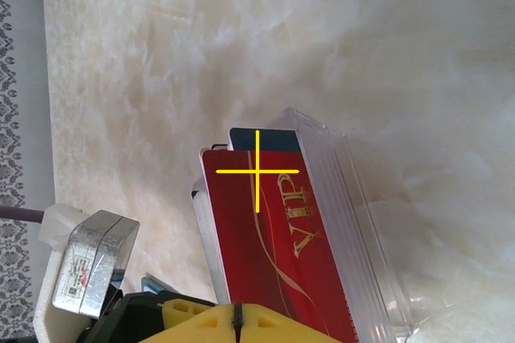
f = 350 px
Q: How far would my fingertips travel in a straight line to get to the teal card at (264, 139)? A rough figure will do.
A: 3 inches
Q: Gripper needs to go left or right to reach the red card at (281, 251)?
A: Right
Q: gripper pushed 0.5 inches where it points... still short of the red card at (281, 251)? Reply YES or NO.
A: YES
